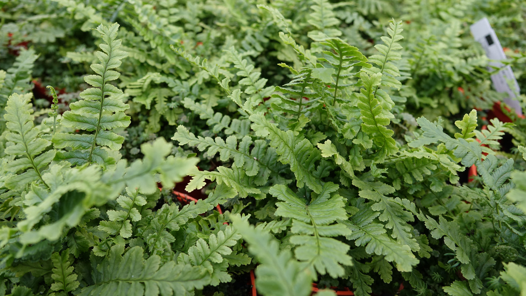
Of the pair the spot at pixel (118, 11) and the spot at pixel (96, 131), the one farther out is the spot at pixel (118, 11).
The white plant tag sits 14.7 inches from the camera.
The 3D distance between the white plant tag at (497, 55) and the spot at pixel (118, 11) comes to 14.3 inches.
The estimated depth of the spot at pixel (172, 176) from the camera is 6.6 inches.
